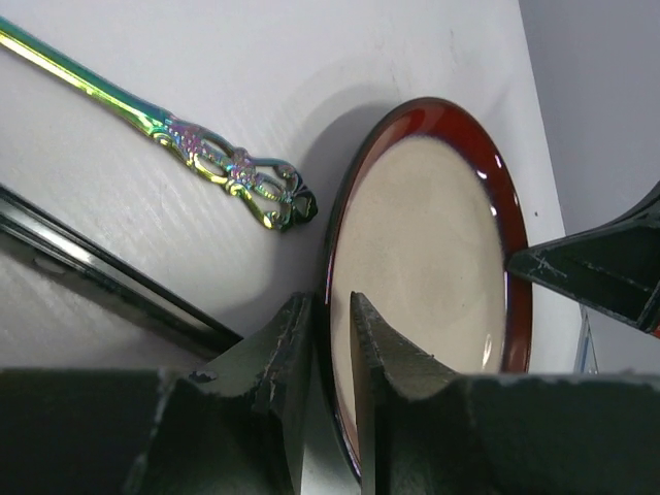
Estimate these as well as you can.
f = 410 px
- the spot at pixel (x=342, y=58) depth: 17.5 cm
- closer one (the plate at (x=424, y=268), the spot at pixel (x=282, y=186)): The spot at pixel (x=282, y=186)
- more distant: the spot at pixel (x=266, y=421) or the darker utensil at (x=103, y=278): The darker utensil at (x=103, y=278)
